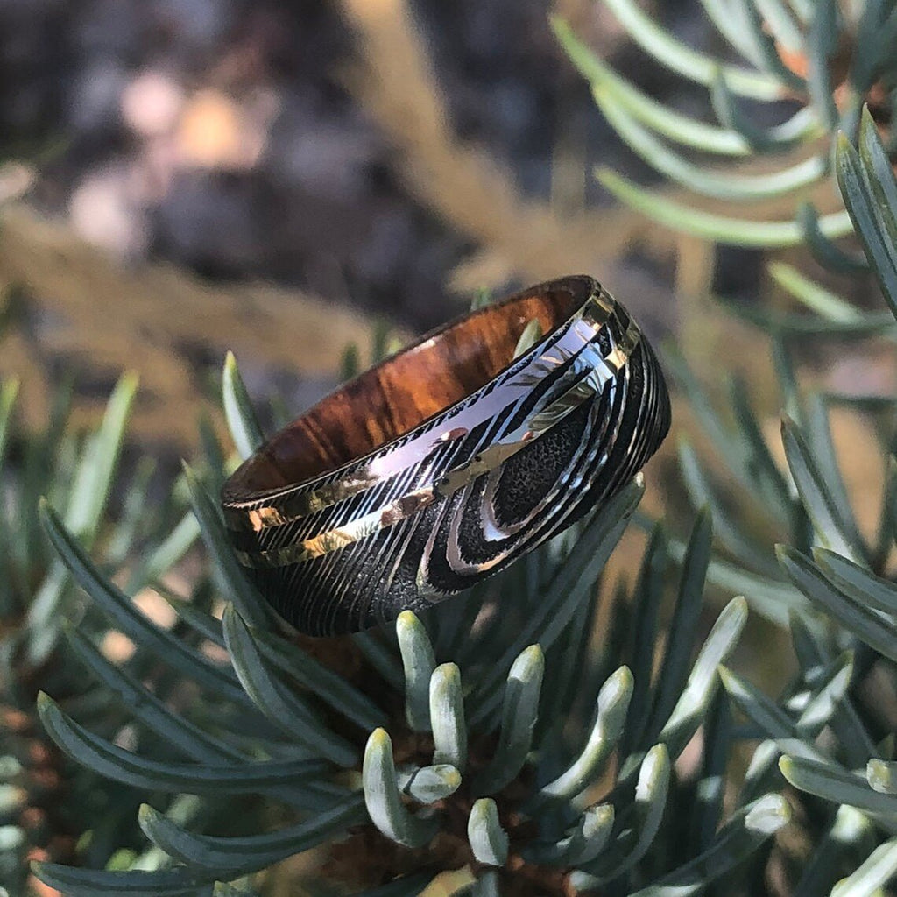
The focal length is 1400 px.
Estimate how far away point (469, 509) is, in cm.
6.6
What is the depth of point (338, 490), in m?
0.07
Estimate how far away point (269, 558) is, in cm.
6.5
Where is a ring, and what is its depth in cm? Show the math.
Location: (448, 459)
Edge pixels: (250, 574), (645, 344)
Span in pixels = sqrt((645 - 250)**2 + (574 - 344)**2) = 457 px
True span ~ 2.1 cm
Distance = focal length * true span / span in pixels = 1400 * 2.1 / 457 = 6.4 cm
